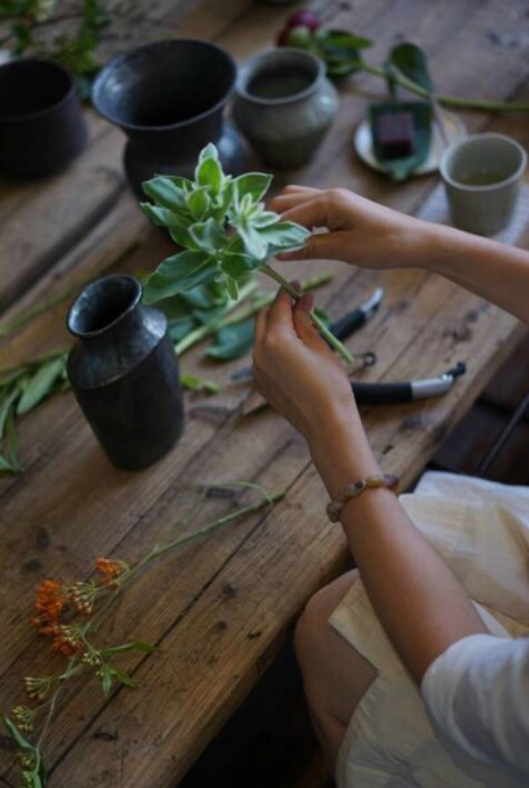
Answer this for the image: the white saucer closer to the camera than the black ceramic pot at x=124, y=372? Yes or no? No.
What's the distance to the pruning shears from the camera position? No need to be exact. 5 feet.
How far would I have to move to get from the pruning shears at x=369, y=358 to the white saucer at x=434, y=148 in a straight line? No need to be exact. 1 foot.
depth from camera for the green foliage sprig at x=221, y=234
No need to be exact. 4 feet.
Camera distance of the point at x=134, y=348? No need to be exact. 4 feet.
Estimate the distance from the camera to the point at x=192, y=423. No need to be exact. 5 feet.
I want to know how far the point at x=209, y=77 is from the camera. No need to be exact. 5 feet.
